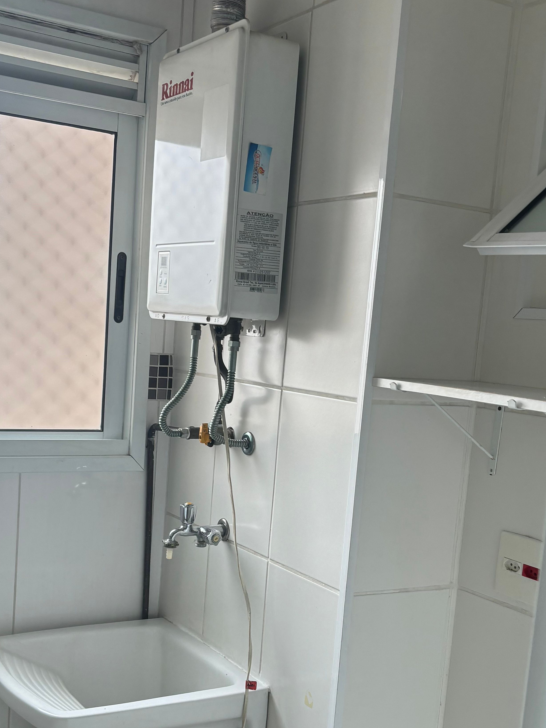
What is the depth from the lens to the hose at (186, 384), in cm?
198.9
